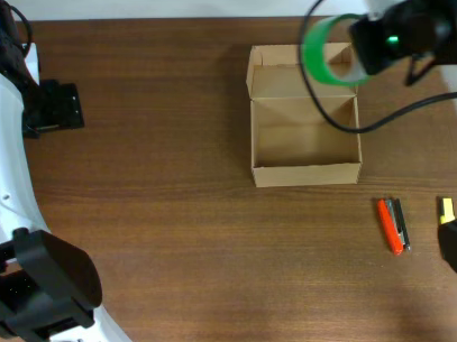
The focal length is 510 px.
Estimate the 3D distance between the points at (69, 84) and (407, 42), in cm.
48.8
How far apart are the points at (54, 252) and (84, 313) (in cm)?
8.7
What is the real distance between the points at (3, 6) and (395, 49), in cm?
46.9
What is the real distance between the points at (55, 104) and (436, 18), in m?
0.53
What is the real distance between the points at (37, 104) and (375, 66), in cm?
42.9
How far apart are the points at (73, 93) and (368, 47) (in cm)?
43.1
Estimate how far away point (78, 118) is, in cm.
72.5
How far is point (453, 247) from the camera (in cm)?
57.8
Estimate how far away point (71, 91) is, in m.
0.74
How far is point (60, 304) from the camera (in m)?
0.49
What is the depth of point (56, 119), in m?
0.70
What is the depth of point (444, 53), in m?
0.47
